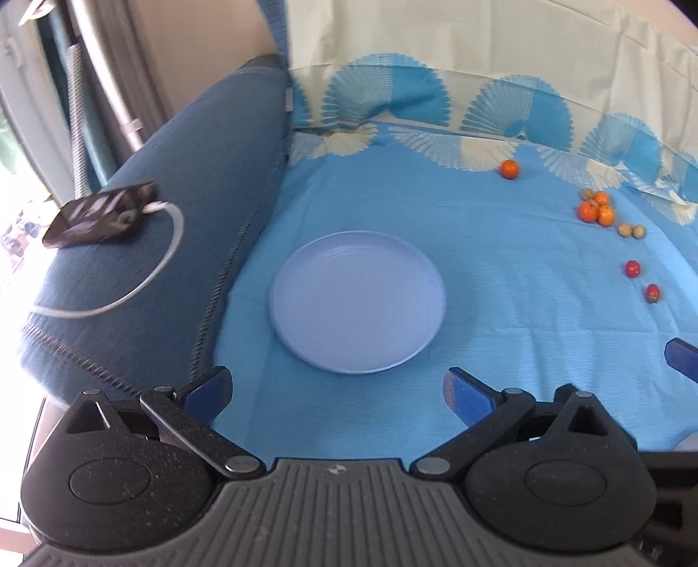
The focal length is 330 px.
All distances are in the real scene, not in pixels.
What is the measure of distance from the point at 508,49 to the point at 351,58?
12.49 inches

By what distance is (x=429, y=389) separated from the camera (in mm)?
325

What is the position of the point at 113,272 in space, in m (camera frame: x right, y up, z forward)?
(-0.210, 0.018, 0.247)

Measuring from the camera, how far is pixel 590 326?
342mm

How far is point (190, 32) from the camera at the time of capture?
2.021 feet

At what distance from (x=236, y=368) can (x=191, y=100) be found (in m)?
0.903

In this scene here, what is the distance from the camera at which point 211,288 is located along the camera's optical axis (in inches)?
14.05

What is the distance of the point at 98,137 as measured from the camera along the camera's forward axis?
571 millimetres

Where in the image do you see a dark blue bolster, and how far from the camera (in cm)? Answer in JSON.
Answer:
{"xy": [211, 189], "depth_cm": 36.1}

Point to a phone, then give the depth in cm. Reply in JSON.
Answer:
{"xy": [98, 214], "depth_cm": 27.0}

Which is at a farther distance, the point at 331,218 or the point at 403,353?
the point at 331,218

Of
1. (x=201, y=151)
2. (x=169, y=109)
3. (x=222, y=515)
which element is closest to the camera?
(x=222, y=515)

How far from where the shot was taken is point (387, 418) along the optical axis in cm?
31.1

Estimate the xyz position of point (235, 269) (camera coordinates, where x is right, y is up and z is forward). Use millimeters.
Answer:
(-135, 30, 406)

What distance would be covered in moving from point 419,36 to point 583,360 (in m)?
0.610

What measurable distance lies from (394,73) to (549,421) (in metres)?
0.641

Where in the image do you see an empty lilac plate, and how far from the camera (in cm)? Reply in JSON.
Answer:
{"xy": [358, 301], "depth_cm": 38.7}

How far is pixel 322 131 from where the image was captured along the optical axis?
24.19 inches

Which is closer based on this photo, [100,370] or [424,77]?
[100,370]

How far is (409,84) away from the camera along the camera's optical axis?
532 mm
